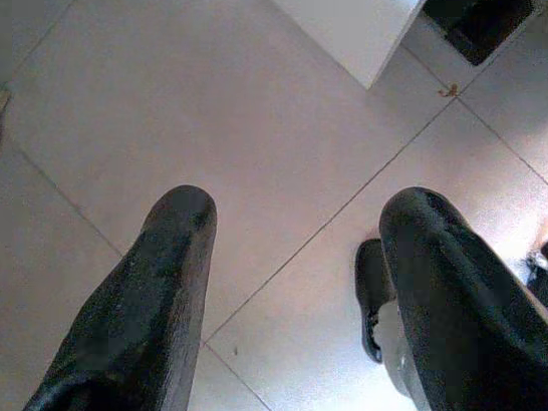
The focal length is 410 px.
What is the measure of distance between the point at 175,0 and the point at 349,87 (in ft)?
1.05

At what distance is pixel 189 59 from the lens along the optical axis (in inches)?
25.74

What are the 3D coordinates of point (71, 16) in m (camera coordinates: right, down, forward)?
(-0.344, -0.322, 0.681)

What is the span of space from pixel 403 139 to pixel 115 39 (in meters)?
0.50

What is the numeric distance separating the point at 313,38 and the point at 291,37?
0.04 meters

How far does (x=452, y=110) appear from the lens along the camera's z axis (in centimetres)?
61.3

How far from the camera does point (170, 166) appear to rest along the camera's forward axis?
660 mm

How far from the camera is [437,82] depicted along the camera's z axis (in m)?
0.61

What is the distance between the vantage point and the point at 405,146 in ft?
2.05

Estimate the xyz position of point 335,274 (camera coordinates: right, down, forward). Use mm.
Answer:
(96, 107, 642)

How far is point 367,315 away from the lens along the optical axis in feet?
1.95

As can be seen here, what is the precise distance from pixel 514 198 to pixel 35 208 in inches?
30.39

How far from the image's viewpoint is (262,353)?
0.65 m

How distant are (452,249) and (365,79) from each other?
22.62 inches

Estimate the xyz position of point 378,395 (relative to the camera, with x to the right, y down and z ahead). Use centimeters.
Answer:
(16.3, 29.5, 64.2)

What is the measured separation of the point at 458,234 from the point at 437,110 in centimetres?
60.0

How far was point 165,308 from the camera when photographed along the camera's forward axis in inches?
2.39

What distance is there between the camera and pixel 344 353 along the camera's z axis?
0.64 meters
